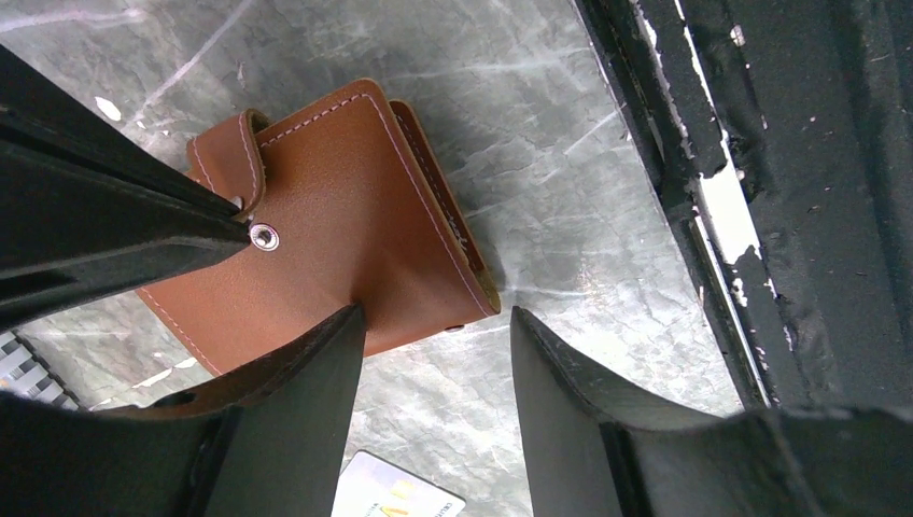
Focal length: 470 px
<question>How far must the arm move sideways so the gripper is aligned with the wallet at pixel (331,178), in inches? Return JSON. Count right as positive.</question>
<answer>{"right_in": -1.1}</answer>
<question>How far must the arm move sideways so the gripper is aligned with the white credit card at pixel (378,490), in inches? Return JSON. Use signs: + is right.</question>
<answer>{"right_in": -1.1}</answer>
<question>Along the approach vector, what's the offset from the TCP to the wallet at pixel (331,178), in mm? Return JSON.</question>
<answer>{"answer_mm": 17}</answer>
